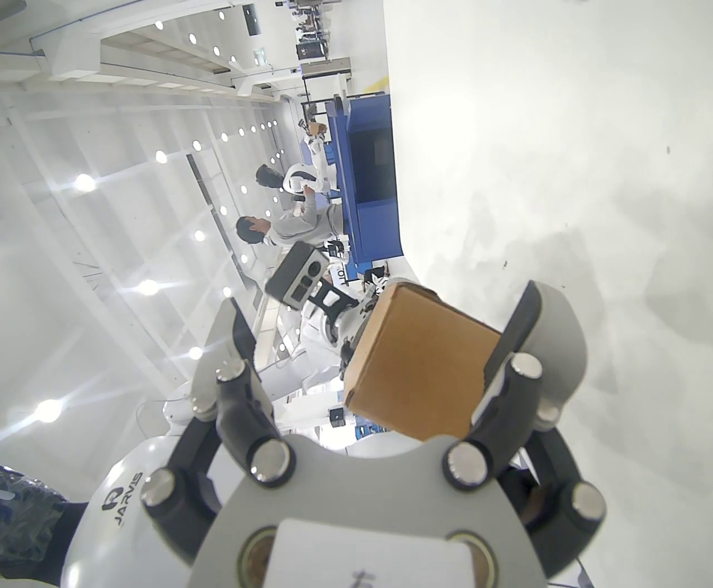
- Looking at this photo, is the surface at (594,171) farther from the camera than the surface at (443,284)? Yes or no?
- No
- Please compare the surface at (545,221) and the surface at (110,199) and say which is nearer to the camera.
- The surface at (545,221).
- Depth ordering question: the surface at (110,489) in front of the surface at (229,403) relative to the camera? Yes or no?
- No
- Less than 300 centimeters between the lens and the surface at (115,138)? Yes or no?
- No
- Quick check: how far is the surface at (110,489) from the surface at (229,403) in cm?
- roughly 50.8 centimeters
